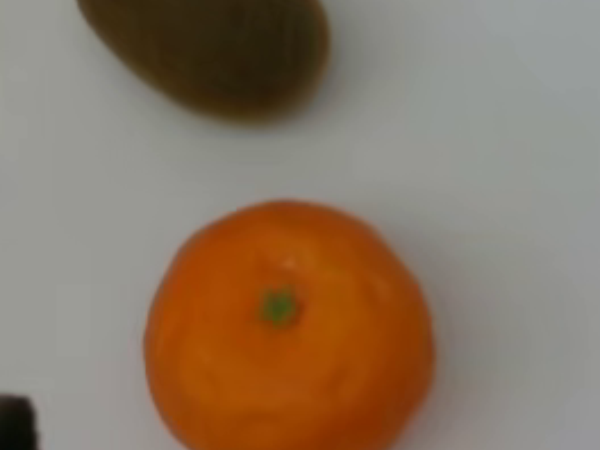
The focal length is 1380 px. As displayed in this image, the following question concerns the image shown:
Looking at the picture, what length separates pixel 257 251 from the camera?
1.139 feet

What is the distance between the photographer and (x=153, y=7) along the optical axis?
391 mm

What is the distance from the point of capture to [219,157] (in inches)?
16.18

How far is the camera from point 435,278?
39.0cm

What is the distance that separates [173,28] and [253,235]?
0.073m

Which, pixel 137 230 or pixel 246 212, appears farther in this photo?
pixel 137 230

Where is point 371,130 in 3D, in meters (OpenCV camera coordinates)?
(0.021, -0.028, 0.409)

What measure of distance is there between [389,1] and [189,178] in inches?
3.25

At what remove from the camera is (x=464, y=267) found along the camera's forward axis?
390 mm

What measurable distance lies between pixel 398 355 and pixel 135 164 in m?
0.117

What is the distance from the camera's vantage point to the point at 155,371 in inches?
13.63

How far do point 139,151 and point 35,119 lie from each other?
0.034 m

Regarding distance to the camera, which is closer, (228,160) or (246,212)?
(246,212)

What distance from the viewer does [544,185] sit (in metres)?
0.397

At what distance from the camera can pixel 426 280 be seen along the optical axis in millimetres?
390

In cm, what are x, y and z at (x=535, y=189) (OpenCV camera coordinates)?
(6.8, -1.0, 39.6)

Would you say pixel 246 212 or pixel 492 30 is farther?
pixel 492 30

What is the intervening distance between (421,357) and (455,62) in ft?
0.361

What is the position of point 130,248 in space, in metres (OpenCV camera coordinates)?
(-0.048, 0.006, 0.404)

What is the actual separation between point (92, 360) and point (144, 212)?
44mm

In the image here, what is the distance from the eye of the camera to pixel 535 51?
41.3 centimetres
